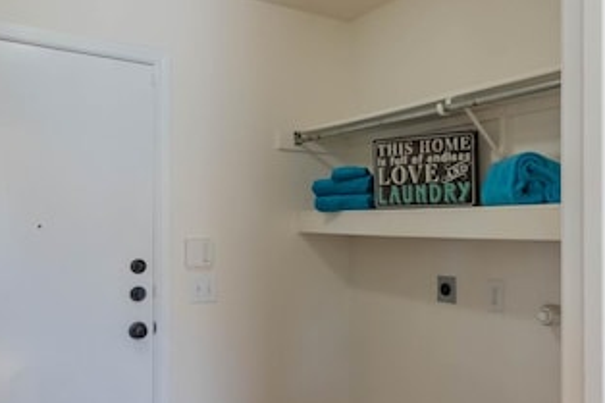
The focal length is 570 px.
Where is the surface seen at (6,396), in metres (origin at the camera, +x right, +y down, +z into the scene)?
(-1.05, 0.72, 2.31)

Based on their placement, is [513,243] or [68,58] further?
[68,58]

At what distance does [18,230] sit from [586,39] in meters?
2.19

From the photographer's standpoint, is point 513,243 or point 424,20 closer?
point 513,243

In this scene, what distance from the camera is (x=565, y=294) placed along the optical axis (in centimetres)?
70

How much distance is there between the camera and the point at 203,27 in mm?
2716

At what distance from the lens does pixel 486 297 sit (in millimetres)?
2153

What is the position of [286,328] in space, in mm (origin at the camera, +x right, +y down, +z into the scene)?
(-60, 627, 2848)

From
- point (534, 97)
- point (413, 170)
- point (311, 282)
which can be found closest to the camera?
point (534, 97)

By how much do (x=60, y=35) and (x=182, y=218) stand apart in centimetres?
84

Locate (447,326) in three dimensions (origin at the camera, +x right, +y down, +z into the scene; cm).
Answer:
(63, 54, 235)

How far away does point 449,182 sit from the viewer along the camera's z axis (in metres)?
2.12

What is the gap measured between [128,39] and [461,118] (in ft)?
4.63

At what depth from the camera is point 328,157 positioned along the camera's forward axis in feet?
9.85

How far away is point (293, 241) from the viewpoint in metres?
2.90

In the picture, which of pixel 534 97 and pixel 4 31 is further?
pixel 4 31

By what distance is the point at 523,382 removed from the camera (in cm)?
198

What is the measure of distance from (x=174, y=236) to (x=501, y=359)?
1468 millimetres

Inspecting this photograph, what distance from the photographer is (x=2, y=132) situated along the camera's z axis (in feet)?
7.70

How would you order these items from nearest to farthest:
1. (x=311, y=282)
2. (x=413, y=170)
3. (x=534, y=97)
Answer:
1. (x=534, y=97)
2. (x=413, y=170)
3. (x=311, y=282)

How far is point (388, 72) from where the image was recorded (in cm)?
282

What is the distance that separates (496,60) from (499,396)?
131cm

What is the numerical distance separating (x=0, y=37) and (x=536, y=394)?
2.33 m
